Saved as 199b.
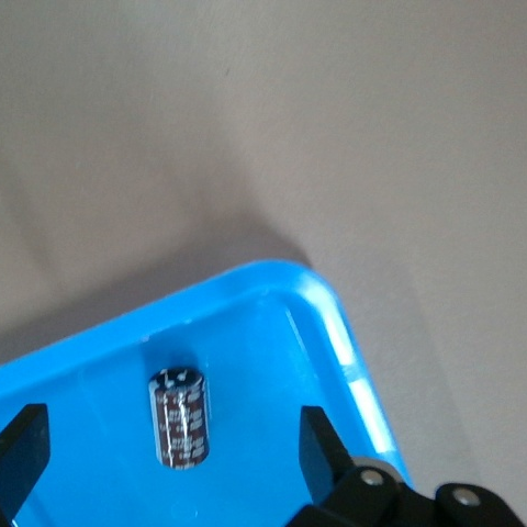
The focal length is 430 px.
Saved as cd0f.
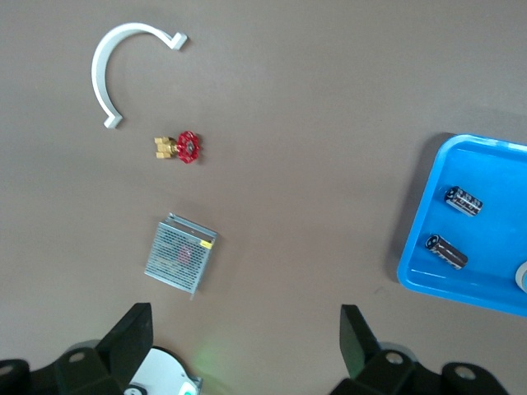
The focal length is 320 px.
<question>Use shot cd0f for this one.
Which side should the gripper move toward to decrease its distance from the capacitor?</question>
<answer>right</answer>
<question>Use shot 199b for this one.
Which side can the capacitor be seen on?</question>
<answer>left</answer>
